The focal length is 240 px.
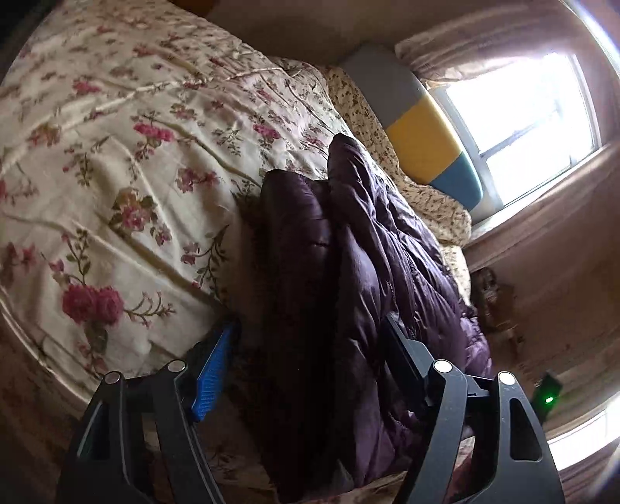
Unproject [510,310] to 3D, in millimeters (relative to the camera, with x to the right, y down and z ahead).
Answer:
(1931, 489, 1649)

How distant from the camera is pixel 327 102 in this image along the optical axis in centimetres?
42.3

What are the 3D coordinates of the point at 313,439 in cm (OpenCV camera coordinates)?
(0.2, 8.0, 8.4)

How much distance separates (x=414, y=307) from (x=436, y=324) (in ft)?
0.099

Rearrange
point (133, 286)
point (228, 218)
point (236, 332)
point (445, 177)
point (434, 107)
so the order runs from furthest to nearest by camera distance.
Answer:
point (445, 177) → point (434, 107) → point (228, 218) → point (236, 332) → point (133, 286)

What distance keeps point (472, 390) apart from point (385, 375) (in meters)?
0.043

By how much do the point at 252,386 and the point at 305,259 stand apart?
0.228 ft

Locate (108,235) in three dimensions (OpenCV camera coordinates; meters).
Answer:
(-0.092, -0.011, 0.081)

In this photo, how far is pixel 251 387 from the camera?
10.6cm

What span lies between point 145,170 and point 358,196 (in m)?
0.128

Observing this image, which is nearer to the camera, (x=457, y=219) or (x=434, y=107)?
(x=434, y=107)

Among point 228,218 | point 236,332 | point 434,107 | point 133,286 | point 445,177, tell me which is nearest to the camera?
point 133,286

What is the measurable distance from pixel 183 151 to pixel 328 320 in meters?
0.138

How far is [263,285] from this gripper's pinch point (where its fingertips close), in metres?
0.033

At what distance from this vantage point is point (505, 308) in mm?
1686

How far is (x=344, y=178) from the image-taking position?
145 mm

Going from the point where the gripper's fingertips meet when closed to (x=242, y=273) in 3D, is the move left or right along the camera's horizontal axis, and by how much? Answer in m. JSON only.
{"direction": "left", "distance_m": 0.037}

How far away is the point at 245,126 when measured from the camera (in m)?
0.196

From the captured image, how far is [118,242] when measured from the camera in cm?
8.4

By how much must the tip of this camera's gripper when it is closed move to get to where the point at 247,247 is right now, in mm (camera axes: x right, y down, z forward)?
(-37, -42, 9)

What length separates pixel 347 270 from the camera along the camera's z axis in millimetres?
106

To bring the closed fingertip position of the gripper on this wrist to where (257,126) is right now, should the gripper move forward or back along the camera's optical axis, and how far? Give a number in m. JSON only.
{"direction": "forward", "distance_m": 0.079}

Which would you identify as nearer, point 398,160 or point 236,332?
point 236,332

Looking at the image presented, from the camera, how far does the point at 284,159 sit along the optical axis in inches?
8.43

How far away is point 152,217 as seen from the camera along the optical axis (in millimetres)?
100

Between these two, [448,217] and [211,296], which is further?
[448,217]
